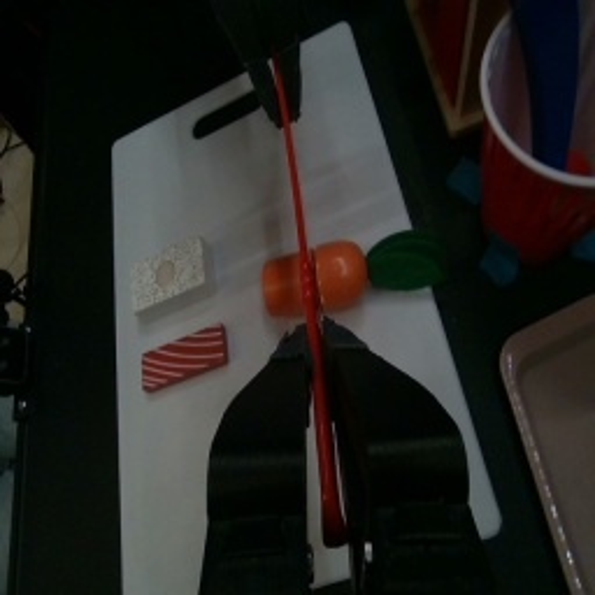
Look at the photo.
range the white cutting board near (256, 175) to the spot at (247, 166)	1.4 centimeters
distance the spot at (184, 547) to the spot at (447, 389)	21.0 centimeters
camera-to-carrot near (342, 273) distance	26.5 centimeters
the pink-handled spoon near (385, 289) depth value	not in the image
